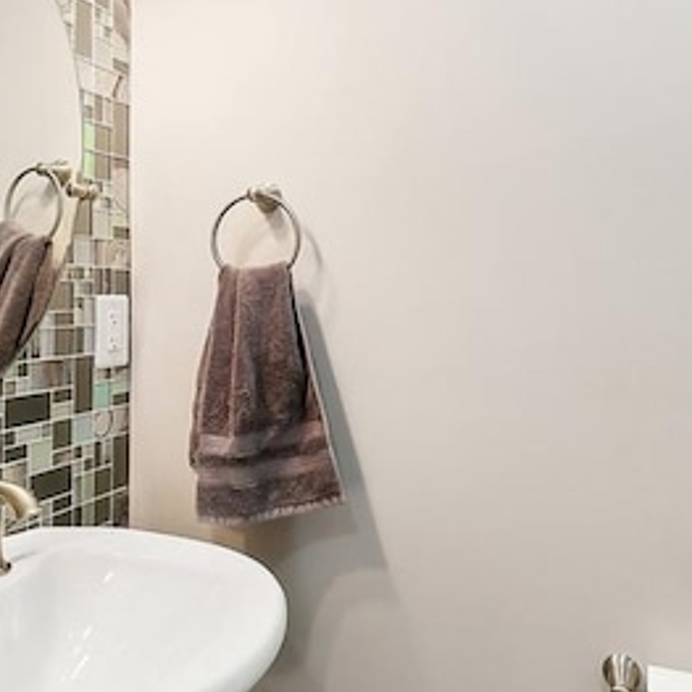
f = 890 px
The actual length of the folded towel near 259,406 is close to 0.34m.
The breadth of the folded towel near 259,406 is about 0.17m.
Judging by eye, the folded towel near 259,406 is 1.22m from the camera.
